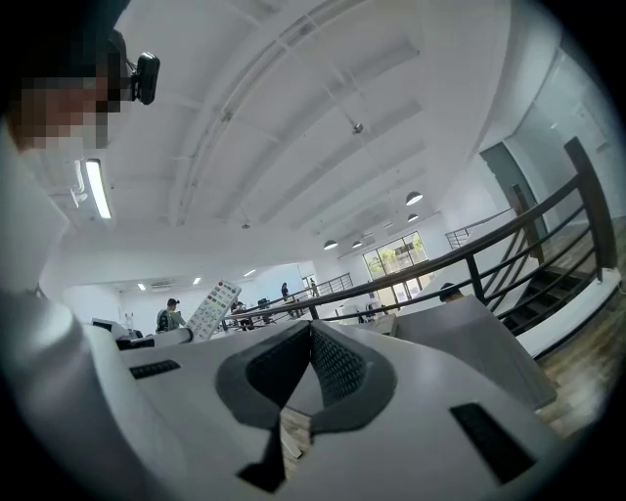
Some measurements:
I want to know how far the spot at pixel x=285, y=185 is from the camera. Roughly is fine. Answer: 413 cm.
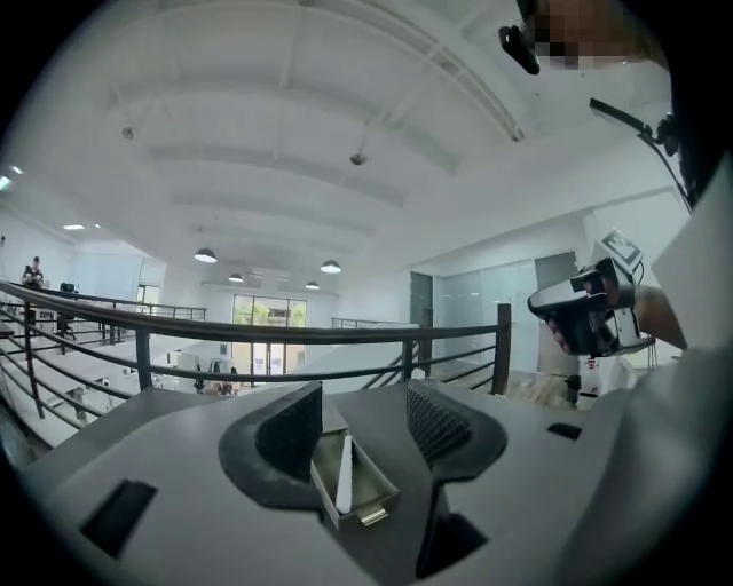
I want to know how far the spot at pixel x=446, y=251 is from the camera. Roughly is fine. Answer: 299 cm.
